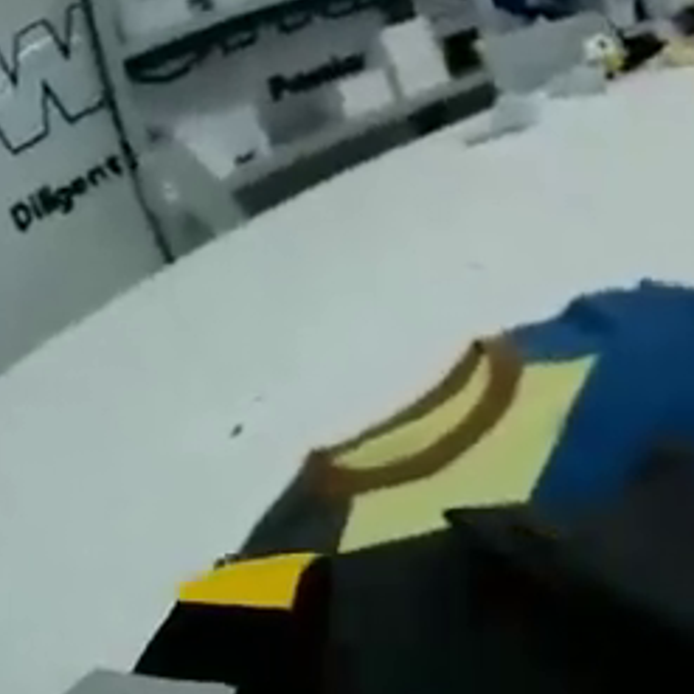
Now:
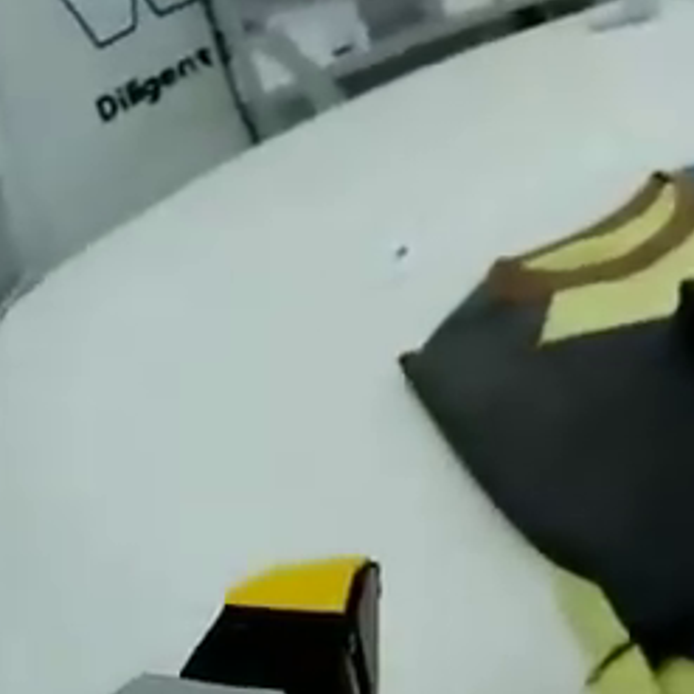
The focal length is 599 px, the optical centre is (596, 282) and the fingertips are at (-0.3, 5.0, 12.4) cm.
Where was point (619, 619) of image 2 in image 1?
out of view
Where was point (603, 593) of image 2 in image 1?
out of view
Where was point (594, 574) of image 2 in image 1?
out of view
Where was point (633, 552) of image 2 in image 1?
out of view
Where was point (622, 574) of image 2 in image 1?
out of view
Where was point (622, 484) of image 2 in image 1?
out of view
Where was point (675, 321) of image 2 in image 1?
[455, 539]
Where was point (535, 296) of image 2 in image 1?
[340, 496]
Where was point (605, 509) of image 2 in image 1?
out of view
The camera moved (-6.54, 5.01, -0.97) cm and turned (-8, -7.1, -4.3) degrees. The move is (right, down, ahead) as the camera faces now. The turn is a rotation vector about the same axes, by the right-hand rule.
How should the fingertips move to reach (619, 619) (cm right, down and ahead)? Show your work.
In image 1: out of view, so can't triangulate
Depth by eye: about 14.1 cm
Right of the camera: about 0.6 cm
Down from the camera: about 9.0 cm
Offset = (right, down, depth) - fingertips = (0.6, 9.0, 14.1) - (-0.3, 5.0, 12.4) = (0.9, 4.0, 1.7) cm
Would the fingertips close on that exact spot? no
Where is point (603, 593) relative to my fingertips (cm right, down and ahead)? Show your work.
In image 1: out of view, so can't triangulate
Depth by eye: about 14.9 cm
Right of the camera: about 0.2 cm
Down from the camera: about 8.6 cm
Offset = (right, down, depth) - fingertips = (0.2, 8.6, 14.9) - (-0.3, 5.0, 12.4) = (0.5, 3.6, 2.5) cm
Would the fingertips close on that exact spot? no
